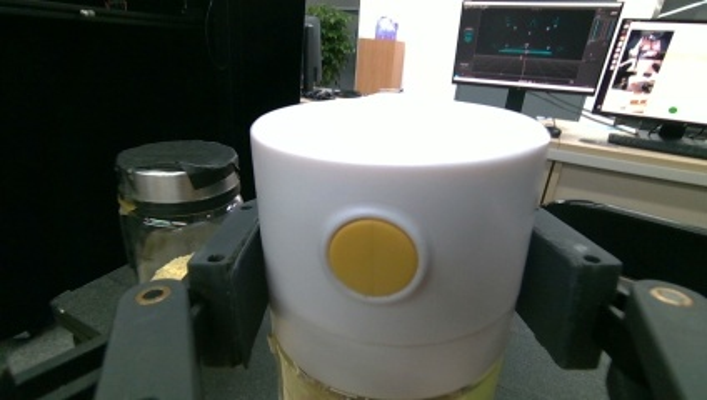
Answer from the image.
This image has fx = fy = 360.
1. Tell me how wide the round yellow button is. Answer in a sentence.
Side to side, the width of the round yellow button is about 0.6 inches.
2. From where this photo was taken, how far away is the round yellow button? Answer in a sentence.
Measured from the camera, the round yellow button is 2.4 inches away.
3. what is distance between the jar located at 177,175 and the white-lidded canister located at 399,174
Answer in a sentence.
The segment joining the jar located at 177,175 and the white-lidded canister located at 399,174 has a length of 5.1 inches.
